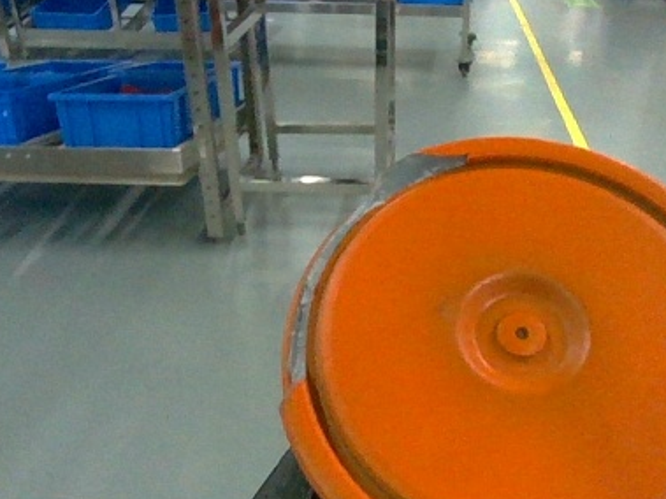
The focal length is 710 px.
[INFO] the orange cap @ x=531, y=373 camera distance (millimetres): 65
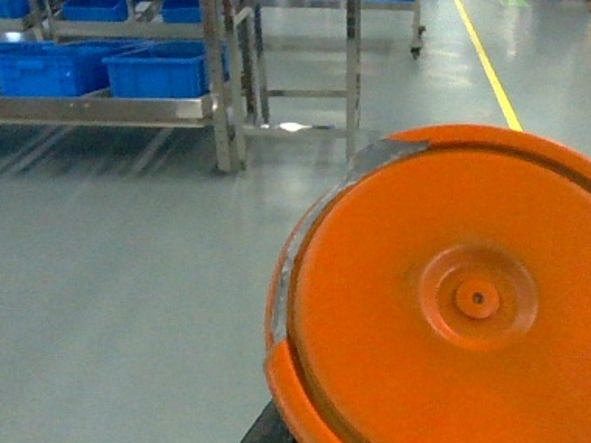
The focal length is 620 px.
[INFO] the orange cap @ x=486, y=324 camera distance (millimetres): 64
